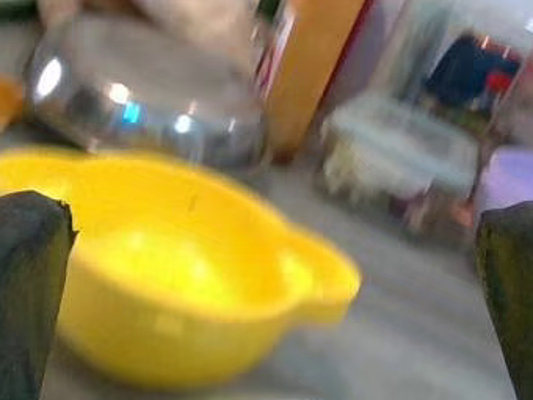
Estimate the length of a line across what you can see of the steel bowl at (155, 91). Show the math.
Physical size: about 14.7 cm
Opposite edges: (27, 73), (263, 107)
Size in the image = sqrt((263 - 27)^2 + (107 - 73)^2) = 238 px
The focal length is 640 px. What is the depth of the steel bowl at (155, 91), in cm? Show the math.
Distance = focal length * physical size / size in the image = 640 * 14.7 / 238 = 39.5 cm
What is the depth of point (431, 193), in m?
0.44
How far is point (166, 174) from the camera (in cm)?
27.0
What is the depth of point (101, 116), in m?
0.36
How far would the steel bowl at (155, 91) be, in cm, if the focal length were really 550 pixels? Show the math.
Distance = focal length * physical size / size in the image = 550 * 14.7 / 238 = 34.0 cm
